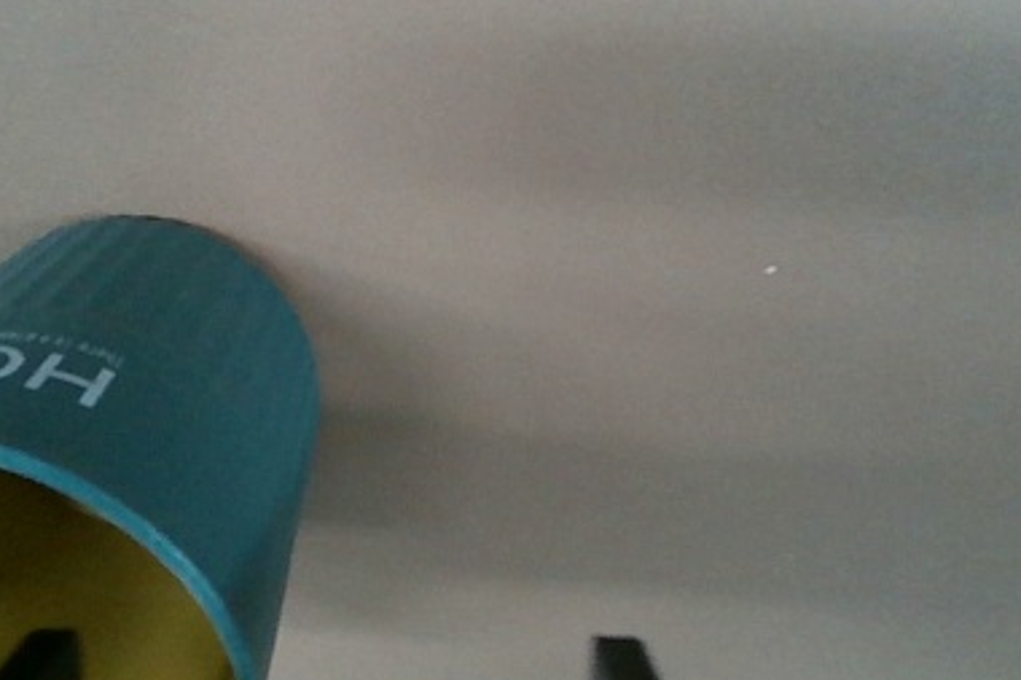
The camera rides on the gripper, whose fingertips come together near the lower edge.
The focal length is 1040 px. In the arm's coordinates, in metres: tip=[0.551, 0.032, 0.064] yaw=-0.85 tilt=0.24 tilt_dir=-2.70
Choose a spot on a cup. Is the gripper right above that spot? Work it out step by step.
Cup: pixel (73, 452)
Going straight down, the gripper lands at: (381, 457)
Gap right in the image ≈ -0.029 m
Gap up in the image ≈ 0.050 m
Image right, in the arm's axes = (cos(yaw), sin(yaw)) = (cos(-0.85), sin(-0.85)) = (0.660, -0.751)
Image up, in the arm's axes = (-sin(yaw), cos(yaw)) = (0.751, 0.660)
Move = gap right · image right + gap up · image up = -0.029 · (0.660, -0.751) + 0.050 · (0.751, 0.660) = (0.018, 0.055) m
New position = tip + move = (0.551, 0.032) + (0.018, 0.055) = (0.569, 0.087) m
Length of the move = √(0.018² + 0.055²) = 0.058 m
Lined up (within 0.02 m)? 0.058 ≥ 0.02, so no
